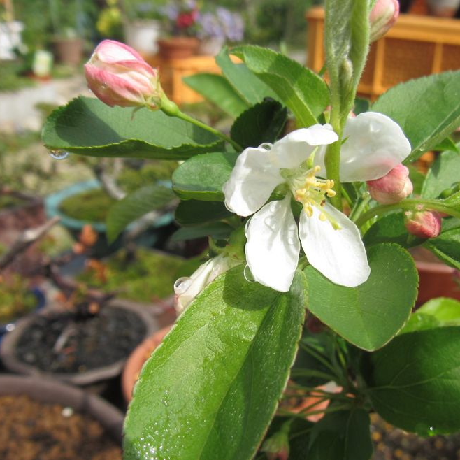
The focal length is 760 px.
Now find how far the terracotta pot at (73, 377) is from the potted plant at (77, 340).

Approximately 74 mm.

Tell me the distance from the camera to the orange wooden crate at (455, 52).

The depth is 1324 mm.

Point (282, 81) or the terracotta pot at (73, 377), which one's closer?

Point (282, 81) sits closer.

how far away is the orange wooden crate at (455, 52) from point (39, 342)

roughly 845 mm

Which object lies further away from the lens, the blue glazed pot at (101, 227) or the potted plant at (77, 340)?

Probably the blue glazed pot.

Which would the camera see as farther away: point (61, 360) or point (389, 138)?

Point (61, 360), by depth.

Give me the range from the camera to point (39, 342).

Close to 901 mm.

